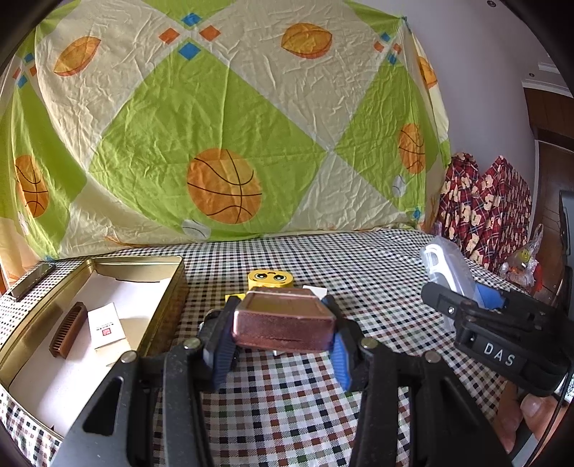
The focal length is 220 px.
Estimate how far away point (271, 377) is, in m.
0.177
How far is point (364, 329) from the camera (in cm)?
23.8
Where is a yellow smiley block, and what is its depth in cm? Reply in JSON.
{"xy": [260, 278], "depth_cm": 29.3}
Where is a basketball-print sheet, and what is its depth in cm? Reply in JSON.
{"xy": [152, 122], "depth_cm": 32.1}
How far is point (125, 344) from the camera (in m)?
0.161
